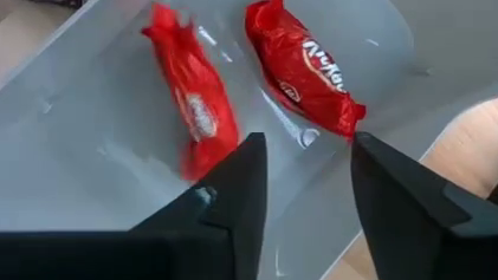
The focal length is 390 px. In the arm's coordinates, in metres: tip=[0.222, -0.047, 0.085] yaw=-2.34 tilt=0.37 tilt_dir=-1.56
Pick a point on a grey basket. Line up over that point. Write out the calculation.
Grey basket: pixel (414, 53)
Where the gripper would land: (253, 105)
Gap right in the picture ≈ 0.093 m
Gap up in the picture ≈ 0.026 m
Picture right, in the arm's axes = (cos(yaw), sin(yaw)) = (cos(-2.34), sin(-2.34)) = (-0.696, -0.718)
Picture up, in the arm's axes = (-sin(yaw), cos(yaw)) = (0.718, -0.696)
Move = gap right * picture right + gap up * picture up = 0.093 * (-0.696, -0.718) + 0.026 * (0.718, -0.696) = (-0.046, -0.085) m
Goal = tip + move = (0.222, -0.047) + (-0.046, -0.085) = (0.176, -0.132) m
Distance to move = sqrt((-0.046)^2 + (-0.085)^2) = 0.097 m
Lined up before moving (within 0.02 m)? 0.097 >= 0.02, so no
